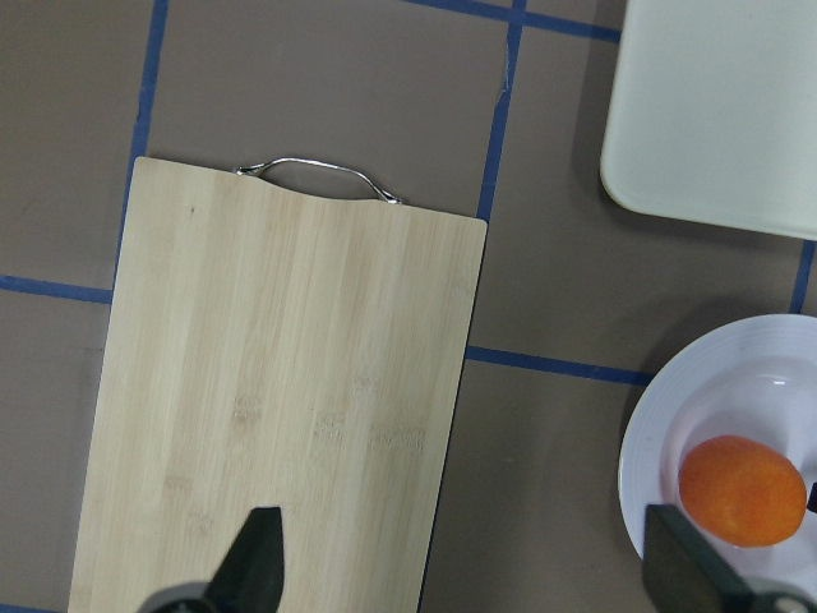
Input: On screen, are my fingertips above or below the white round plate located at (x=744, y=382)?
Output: below
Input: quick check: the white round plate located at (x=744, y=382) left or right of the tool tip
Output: right
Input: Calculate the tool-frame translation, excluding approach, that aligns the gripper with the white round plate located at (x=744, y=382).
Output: 226 mm to the right, 23 mm down
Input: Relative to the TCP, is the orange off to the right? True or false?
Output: true
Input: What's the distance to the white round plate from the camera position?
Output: about 423 mm
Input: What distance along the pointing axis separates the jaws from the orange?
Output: about 214 mm
